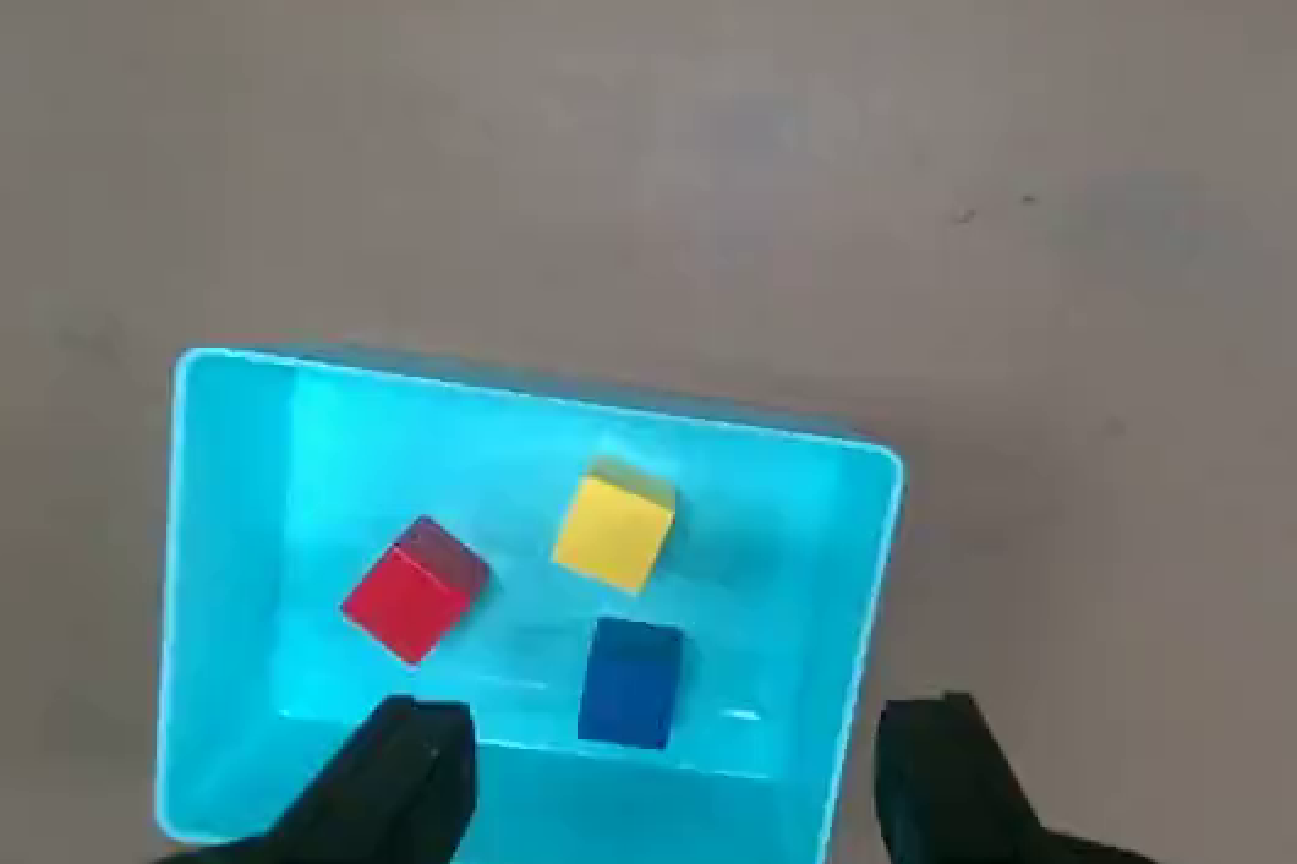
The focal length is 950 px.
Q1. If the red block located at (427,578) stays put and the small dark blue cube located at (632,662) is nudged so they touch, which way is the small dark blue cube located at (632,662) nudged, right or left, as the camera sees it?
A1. left

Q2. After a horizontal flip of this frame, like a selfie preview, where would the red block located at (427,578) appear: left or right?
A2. right

